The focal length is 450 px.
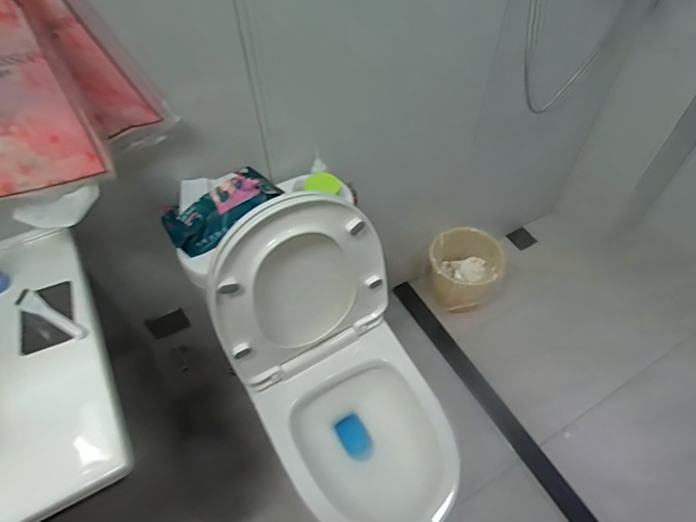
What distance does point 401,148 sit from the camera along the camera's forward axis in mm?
1145

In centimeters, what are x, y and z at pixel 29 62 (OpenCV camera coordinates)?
(-39.6, -24.8, 57.5)

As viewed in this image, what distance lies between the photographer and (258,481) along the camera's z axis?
4.203ft

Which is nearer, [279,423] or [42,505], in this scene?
[42,505]

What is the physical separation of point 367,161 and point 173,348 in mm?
717

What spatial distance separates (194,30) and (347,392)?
89.7 centimetres

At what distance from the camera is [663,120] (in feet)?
4.443

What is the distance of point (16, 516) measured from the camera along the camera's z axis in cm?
53.6

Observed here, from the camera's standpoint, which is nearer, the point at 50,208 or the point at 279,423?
the point at 50,208

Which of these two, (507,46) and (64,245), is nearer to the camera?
(64,245)

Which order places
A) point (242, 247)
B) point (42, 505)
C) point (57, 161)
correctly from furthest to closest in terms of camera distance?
1. point (242, 247)
2. point (57, 161)
3. point (42, 505)

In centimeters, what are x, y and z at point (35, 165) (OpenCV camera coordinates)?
(-43.7, -13.4, 64.6)

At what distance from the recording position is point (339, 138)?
1.042 m

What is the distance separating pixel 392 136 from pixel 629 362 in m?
1.142

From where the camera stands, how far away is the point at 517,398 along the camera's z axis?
1.464 meters

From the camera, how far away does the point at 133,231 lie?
92.4 centimetres

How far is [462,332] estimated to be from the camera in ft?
5.196

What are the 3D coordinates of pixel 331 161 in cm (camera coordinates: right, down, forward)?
(-3.9, -23.6, 105.9)

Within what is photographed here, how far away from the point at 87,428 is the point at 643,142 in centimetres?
167.5

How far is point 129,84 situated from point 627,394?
5.323 feet

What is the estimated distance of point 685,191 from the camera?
5.211 feet

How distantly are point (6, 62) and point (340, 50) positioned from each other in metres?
0.558

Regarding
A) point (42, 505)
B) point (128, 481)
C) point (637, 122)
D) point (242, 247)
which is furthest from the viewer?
point (637, 122)
